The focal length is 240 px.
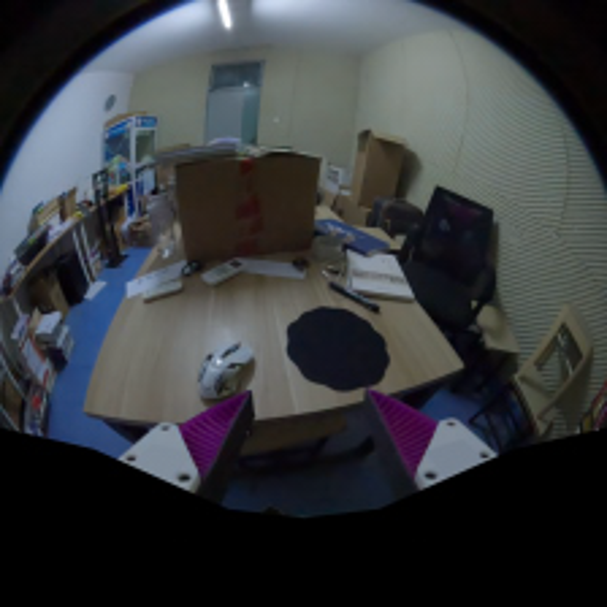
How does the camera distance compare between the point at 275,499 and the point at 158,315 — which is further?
the point at 275,499

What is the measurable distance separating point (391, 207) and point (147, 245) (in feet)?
8.893

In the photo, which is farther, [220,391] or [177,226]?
[177,226]

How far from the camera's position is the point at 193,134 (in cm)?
259.9

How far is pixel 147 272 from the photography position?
632 mm

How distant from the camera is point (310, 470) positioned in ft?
2.735

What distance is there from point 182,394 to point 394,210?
199.4 centimetres

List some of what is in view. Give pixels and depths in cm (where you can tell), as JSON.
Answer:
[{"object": "round black mouse mat", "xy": [337, 345], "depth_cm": 45.8}, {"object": "wooden chair", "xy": [562, 369]}, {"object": "large cardboard box", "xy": [250, 201], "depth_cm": 61.2}, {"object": "pale grey mouse", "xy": [228, 364], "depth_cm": 36.7}, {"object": "wooden table", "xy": [163, 359], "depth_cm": 39.3}, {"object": "notebook", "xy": [375, 275], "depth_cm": 65.4}]

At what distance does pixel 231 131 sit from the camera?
273.2 centimetres

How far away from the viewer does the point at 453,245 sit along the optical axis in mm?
1277

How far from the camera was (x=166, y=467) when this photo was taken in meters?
0.060

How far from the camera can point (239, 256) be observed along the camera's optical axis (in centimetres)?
71.0

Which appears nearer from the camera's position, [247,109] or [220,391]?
[220,391]

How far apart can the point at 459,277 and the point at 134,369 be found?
5.403ft

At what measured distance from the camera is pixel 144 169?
242.4cm

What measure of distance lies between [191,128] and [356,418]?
405.9cm

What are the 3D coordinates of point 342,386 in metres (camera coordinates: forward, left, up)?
(0.386, -0.067, -0.143)

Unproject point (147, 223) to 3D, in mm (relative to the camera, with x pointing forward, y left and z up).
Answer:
(2320, 1918, 975)
